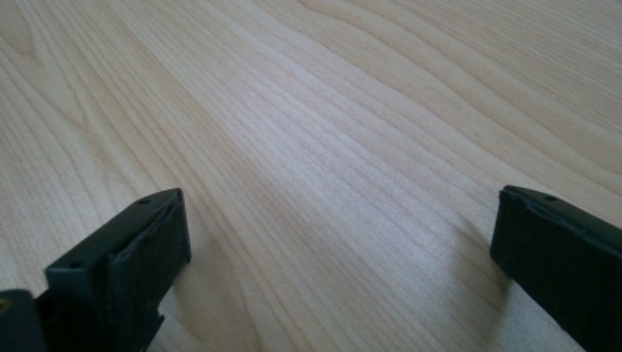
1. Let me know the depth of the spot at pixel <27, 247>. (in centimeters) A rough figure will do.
about 10 centimeters
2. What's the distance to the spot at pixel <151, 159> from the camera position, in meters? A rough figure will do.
about 0.11 meters
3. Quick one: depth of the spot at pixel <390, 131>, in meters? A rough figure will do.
about 0.12 meters
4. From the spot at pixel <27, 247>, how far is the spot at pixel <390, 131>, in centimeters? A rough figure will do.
about 12 centimeters
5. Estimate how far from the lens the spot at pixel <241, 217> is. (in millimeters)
about 102 millimeters
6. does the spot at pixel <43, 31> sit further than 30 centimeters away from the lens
no
